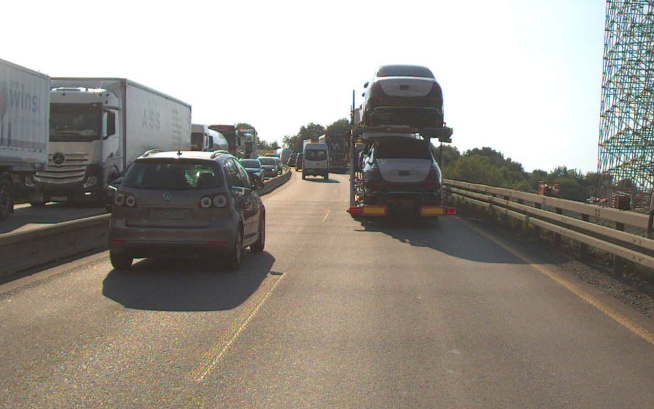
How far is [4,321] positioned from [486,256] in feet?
26.0

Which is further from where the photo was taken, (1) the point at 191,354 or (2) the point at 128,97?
(2) the point at 128,97

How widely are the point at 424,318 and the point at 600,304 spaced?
6.92ft

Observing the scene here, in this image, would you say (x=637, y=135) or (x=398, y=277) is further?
(x=637, y=135)

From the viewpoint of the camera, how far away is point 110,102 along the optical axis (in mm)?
28752

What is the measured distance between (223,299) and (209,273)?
189cm

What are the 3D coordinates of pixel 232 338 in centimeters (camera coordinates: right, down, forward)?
(-80, 109, 777)

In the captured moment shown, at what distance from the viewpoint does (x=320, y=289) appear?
34.5 ft

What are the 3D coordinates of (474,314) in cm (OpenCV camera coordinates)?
(147, 106, 884)

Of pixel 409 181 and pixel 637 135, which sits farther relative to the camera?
pixel 637 135

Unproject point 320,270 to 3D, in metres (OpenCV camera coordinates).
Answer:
(-0.09, 0.87, 12.41)

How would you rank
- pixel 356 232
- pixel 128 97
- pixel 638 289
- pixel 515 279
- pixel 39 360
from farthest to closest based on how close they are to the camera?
pixel 128 97 > pixel 356 232 > pixel 515 279 > pixel 638 289 > pixel 39 360

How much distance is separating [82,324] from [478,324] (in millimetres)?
3614

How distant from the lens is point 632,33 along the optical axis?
170ft

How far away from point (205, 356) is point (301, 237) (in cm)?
1076

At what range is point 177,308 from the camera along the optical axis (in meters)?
9.21

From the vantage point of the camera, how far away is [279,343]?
7.49 meters

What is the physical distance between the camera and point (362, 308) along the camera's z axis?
30.5 ft

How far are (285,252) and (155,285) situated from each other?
419 centimetres

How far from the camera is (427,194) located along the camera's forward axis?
20067 millimetres

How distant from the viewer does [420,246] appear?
16.1 m

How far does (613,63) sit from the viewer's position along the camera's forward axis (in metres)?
57.1

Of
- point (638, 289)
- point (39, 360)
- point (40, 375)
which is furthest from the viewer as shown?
point (638, 289)
